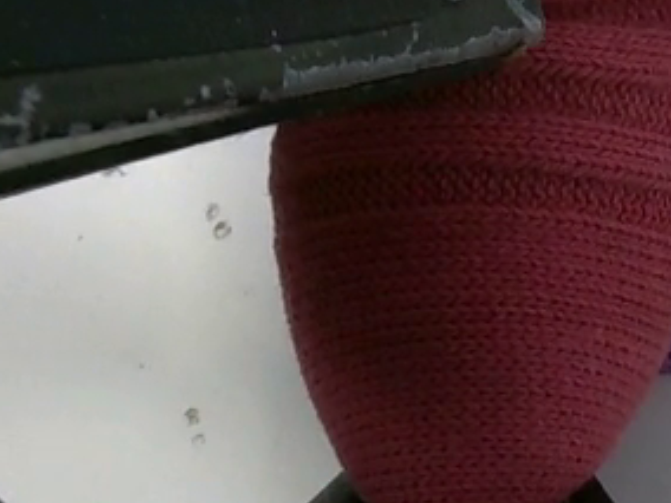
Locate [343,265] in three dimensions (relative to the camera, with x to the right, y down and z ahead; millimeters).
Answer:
(1, 2, 102)

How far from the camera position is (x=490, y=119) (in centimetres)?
9.5

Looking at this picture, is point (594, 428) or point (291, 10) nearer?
point (291, 10)

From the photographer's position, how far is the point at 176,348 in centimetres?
19.8

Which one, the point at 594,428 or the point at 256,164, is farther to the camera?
the point at 256,164

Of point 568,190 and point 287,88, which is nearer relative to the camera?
point 287,88

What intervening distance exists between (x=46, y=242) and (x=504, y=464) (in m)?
0.16

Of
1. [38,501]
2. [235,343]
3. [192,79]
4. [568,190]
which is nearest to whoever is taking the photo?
[192,79]

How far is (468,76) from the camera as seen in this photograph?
95mm

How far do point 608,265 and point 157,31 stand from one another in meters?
0.05

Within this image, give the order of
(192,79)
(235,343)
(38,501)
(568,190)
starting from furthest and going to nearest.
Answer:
(38,501)
(235,343)
(568,190)
(192,79)

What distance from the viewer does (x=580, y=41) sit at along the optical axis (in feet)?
0.31

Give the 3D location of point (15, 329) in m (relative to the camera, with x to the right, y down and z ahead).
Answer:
(-0.073, 0.019, 0.230)

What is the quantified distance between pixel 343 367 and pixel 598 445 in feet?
0.10

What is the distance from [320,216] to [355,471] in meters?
0.03

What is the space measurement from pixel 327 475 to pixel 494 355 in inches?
3.26

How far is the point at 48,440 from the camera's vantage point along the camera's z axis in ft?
0.71

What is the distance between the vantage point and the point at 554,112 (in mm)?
95

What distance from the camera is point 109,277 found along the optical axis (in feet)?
0.70

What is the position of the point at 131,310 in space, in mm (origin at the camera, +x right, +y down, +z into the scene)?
(-42, 13, 208)

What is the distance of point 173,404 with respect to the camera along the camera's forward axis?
0.645ft

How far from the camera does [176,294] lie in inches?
7.90
